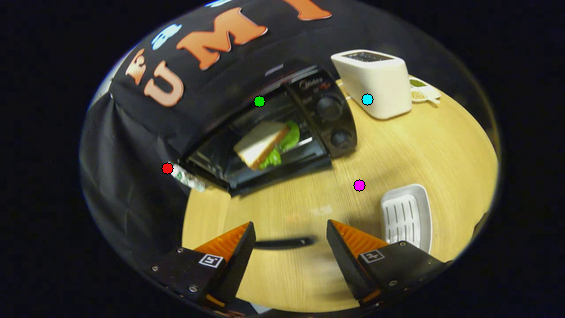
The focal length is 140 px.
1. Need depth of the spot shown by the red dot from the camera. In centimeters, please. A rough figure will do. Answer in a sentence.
The distance from the camera to the spot shown by the red dot comes out to 37 centimetres.
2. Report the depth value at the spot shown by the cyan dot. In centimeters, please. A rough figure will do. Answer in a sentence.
From the viewpoint of this photo, the spot shown by the cyan dot is 25 centimetres away.
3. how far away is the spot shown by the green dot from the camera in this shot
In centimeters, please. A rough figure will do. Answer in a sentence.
The range from the camera to the spot shown by the green dot is 16 centimetres.
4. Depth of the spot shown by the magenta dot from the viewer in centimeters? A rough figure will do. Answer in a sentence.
The image puts the spot shown by the magenta dot at a depth of 22 centimetres.
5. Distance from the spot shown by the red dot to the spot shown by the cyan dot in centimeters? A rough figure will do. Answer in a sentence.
The real-world distance between the spot shown by the cyan dot and the spot shown by the red dot is approximately 63 centimetres.
